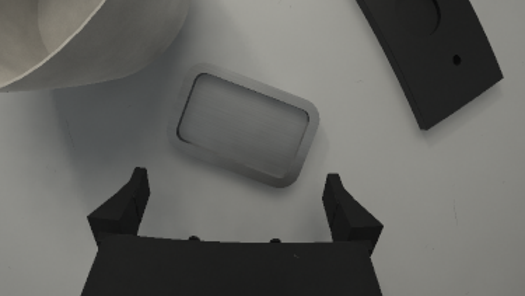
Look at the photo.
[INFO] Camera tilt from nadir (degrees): 7
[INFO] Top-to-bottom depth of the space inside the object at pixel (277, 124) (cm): 0.8
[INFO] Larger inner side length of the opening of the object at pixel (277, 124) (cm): 7.8
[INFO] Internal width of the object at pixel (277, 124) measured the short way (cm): 4.6
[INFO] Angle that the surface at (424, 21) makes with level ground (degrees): 0
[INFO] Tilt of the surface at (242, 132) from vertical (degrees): 90
